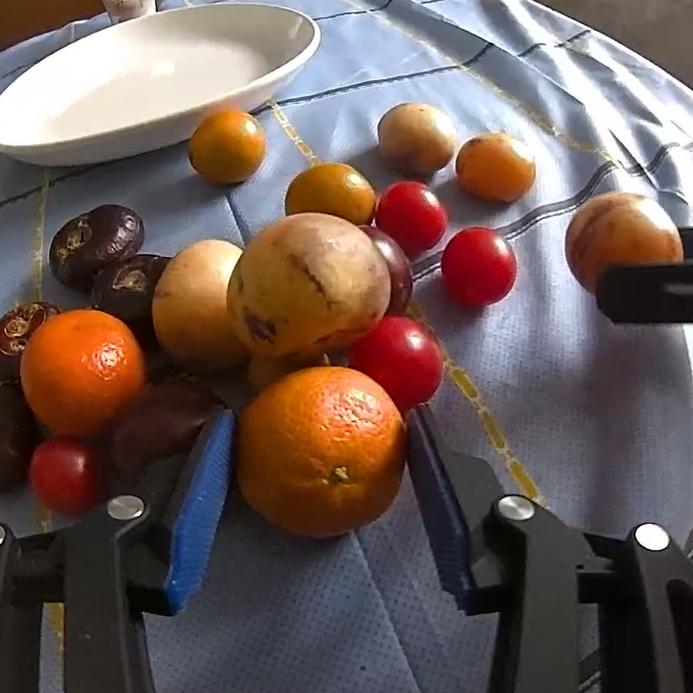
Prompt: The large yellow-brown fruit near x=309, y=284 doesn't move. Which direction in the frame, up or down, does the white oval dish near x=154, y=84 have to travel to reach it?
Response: Down.

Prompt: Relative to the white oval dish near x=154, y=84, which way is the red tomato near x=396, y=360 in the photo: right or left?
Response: Right.

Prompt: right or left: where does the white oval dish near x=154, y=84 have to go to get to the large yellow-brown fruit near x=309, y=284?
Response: Right.

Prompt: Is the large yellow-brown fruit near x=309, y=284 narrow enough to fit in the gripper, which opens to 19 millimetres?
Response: No.

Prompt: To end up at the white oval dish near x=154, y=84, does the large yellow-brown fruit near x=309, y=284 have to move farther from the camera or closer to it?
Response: Farther.

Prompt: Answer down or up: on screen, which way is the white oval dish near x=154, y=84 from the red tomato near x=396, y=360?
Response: Up.

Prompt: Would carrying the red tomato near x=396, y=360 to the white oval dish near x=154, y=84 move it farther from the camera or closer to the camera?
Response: Farther.

